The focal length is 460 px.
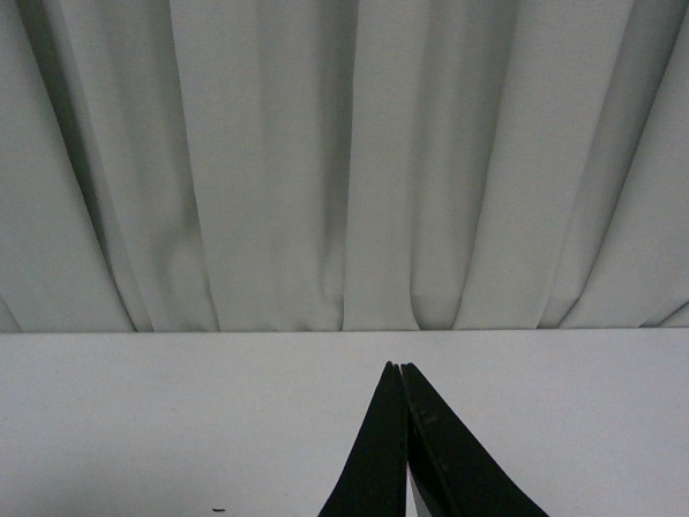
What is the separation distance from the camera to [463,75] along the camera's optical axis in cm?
39.0

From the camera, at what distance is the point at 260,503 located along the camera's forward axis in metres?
0.356

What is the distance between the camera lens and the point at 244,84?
1.209 ft

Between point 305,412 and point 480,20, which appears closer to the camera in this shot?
point 480,20

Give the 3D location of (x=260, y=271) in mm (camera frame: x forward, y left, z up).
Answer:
(476, 87, -14)

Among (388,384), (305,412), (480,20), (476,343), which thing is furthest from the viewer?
(476,343)

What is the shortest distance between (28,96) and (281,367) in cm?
33.8

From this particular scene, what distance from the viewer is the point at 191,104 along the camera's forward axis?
0.374 m

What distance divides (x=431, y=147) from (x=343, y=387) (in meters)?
0.250

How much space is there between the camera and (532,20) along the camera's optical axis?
343mm

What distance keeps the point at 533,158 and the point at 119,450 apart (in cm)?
44.5

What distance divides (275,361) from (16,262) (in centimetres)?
28.9

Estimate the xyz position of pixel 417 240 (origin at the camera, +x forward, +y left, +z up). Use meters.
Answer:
(0.464, -0.073, 0.018)

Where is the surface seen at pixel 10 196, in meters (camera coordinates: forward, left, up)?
(0.431, 0.315, 0.058)

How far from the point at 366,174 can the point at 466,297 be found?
0.186m

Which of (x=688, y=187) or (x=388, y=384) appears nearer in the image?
(x=388, y=384)

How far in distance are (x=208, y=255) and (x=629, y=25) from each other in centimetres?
41.3

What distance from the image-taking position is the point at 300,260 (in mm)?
472

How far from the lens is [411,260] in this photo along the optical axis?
1.561 ft

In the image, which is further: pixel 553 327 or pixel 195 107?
pixel 553 327

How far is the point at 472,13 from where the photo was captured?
36.4 cm

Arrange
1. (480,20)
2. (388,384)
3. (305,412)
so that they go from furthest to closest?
(305,412) > (480,20) > (388,384)

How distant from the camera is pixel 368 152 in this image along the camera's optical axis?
1.318ft
